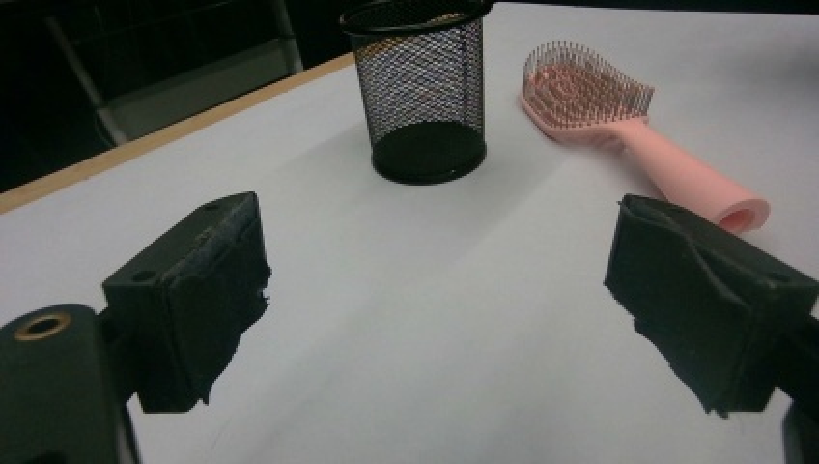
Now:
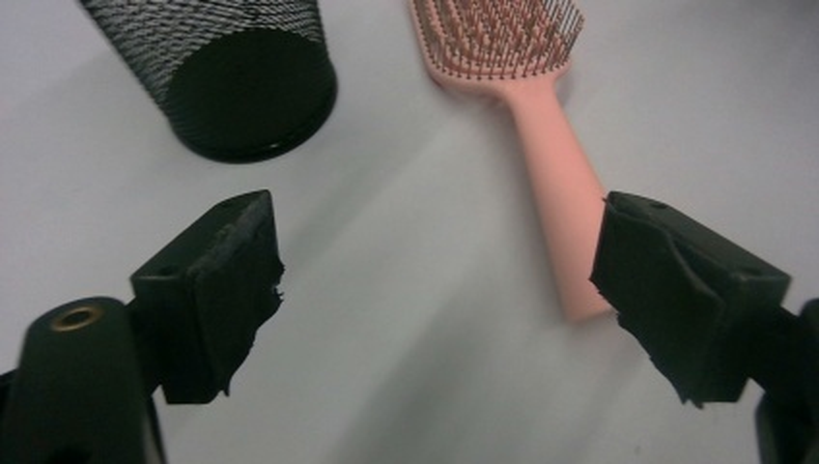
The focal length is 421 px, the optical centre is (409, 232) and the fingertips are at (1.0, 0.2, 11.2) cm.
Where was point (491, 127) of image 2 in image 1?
[602, 159]
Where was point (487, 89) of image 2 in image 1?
[594, 130]
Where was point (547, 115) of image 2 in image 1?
[648, 134]
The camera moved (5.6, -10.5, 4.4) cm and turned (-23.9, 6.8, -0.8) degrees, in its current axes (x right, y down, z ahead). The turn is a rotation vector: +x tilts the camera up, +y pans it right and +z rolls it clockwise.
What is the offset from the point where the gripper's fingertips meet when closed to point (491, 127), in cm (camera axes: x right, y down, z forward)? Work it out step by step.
Match in image 1: (602, 159)
Lens distortion: small
Without the rotation = (602, 159) rotated by (23.9, -6.8, 0.8) degrees = (574, -36)
Parallax in y = -36 - 127 = -163 px
Pixels from centre = -36 - 232 = -268 px
Depth = (focal length × move down - pixels from centre × move ahead) / parallax = (421 × (-10.5) - (-268) × 4.4) / (-163) = (-4420.5 - (-1179.2)) / (-163) = -3241.3 / (-163) = 19.9 cm
Right of the camera = (x - centre x) × depth / focal length = (491 - 409) × 19.9 / 421 = 3.9 cm
Down from the camera = (y - centre y) × depth / focal length = (127 - 232) × 19.9 / 421 = -5.0 cm
Offset = (right, down, depth) - fingertips = (3.9, -5.0, 19.9) - (1.0, 0.2, 11.2) = (2.9, -5.2, 8.7) cm
Between the fingers? no
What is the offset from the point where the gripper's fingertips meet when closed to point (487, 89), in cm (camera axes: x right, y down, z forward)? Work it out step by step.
Match in image 1: (594, 130)
Lens distortion: small
Without the rotation = (594, 130) rotated by (23.9, -6.8, 0.8) degrees = (572, -76)
Parallax in y = -76 - 89 = -165 px
Pixels from centre = -76 - 232 = -308 px
Depth = (focal length × move down - pixels from centre × move ahead) / parallax = (421 × (-10.5) - (-308) × 4.4) / (-165) = (-4420.5 - (-1355.2)) / (-165) = -3065.3 / (-165) = 18.6 cm
Right of the camera = (x - centre x) × depth / focal length = (487 - 409) × 18.6 / 421 = 3.4 cm
Down from the camera = (y - centre y) × depth / focal length = (89 - 232) × 18.6 / 421 = -6.3 cm
Offset = (right, down, depth) - fingertips = (3.4, -6.3, 18.6) - (1.0, 0.2, 11.2) = (2.4, -6.5, 7.4) cm
Between the fingers? no
